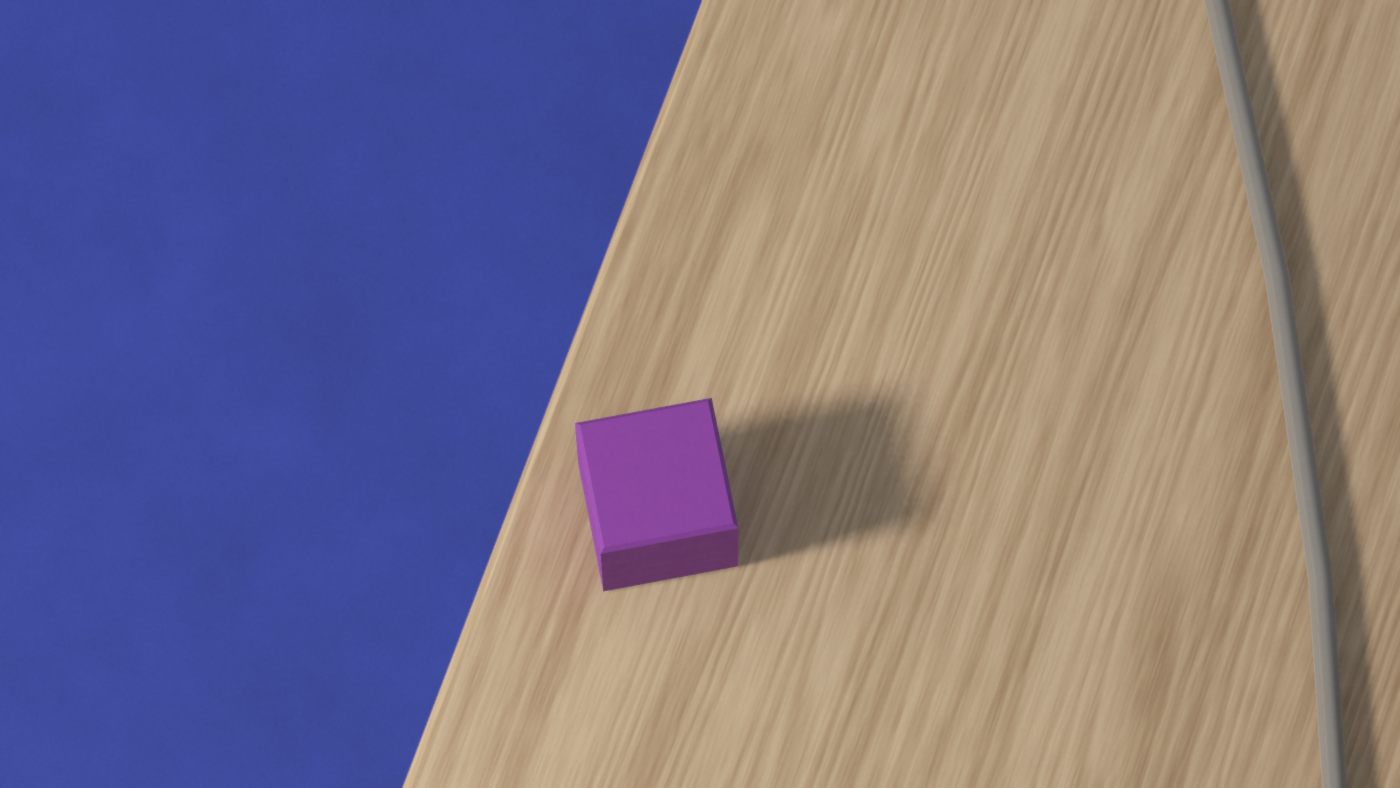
- Which sits closer to the camera, point 11,379 or the block at 657,494, in this frame?
(A) the block at 657,494 (B) point 11,379
- A
- For the log: distance between the block at 657,494 and point 551,367?
(A) 2.14 metres (B) 0.96 metres (C) 0.64 metres (D) 1.43 metres
- B
- I'd like the distance from the camera to point 606,464.
(A) 0.76 metres (B) 1.17 metres (C) 1.81 metres (D) 2.79 metres
- B
- Distance from point 606,464 to point 11,379?
(A) 0.99 metres (B) 1.44 metres
- A
